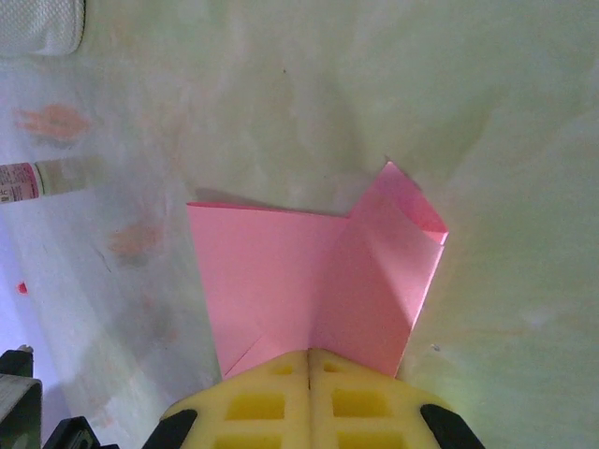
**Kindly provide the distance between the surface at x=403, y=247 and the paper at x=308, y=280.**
3 cm

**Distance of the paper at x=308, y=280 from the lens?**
9 cm

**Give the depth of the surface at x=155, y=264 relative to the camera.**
16 cm

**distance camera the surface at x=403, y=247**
7 cm

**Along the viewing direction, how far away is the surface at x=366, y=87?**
6 cm

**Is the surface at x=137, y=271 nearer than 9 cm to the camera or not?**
no

